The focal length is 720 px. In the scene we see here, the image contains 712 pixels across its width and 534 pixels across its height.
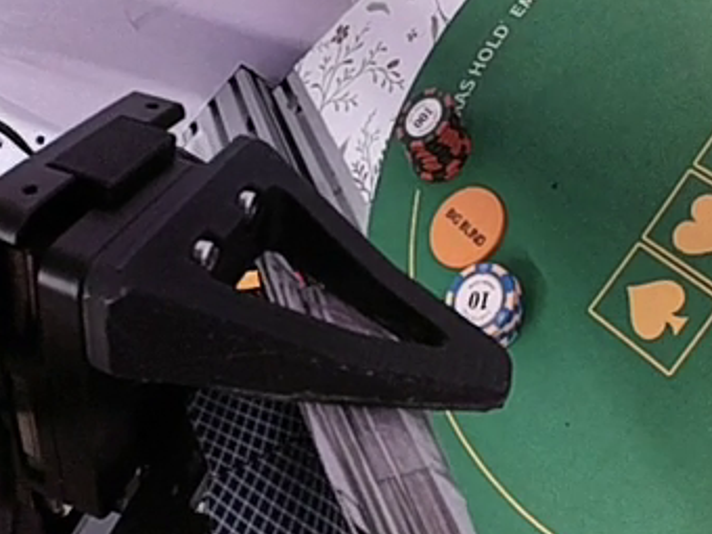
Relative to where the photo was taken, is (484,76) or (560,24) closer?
(560,24)

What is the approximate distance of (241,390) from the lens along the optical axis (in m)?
0.124

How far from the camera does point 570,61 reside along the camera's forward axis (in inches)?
15.50

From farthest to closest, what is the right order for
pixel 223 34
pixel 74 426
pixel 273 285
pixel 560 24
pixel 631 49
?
pixel 223 34 > pixel 560 24 > pixel 631 49 > pixel 273 285 > pixel 74 426

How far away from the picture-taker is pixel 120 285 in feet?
0.363

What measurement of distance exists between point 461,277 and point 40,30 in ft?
1.412

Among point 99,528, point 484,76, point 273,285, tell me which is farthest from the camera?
point 99,528

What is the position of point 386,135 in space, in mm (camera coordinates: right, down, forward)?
(20, -90, 481)

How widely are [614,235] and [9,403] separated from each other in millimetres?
291

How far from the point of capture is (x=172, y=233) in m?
0.124

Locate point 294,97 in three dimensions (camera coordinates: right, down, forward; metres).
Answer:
(-0.054, -0.147, 0.607)

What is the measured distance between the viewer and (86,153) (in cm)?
13.1

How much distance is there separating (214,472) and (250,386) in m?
0.050

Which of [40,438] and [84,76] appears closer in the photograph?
[40,438]

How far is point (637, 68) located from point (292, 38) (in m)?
0.367

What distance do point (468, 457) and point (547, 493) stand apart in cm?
5.0

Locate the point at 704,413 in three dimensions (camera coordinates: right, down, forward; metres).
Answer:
(0.152, 0.063, 0.282)

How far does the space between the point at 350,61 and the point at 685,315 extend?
333 millimetres

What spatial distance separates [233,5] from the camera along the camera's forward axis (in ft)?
1.964

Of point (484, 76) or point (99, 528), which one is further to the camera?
point (99, 528)

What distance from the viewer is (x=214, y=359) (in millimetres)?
120

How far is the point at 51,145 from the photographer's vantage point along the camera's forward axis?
0.131 meters

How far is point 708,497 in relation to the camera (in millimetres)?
268
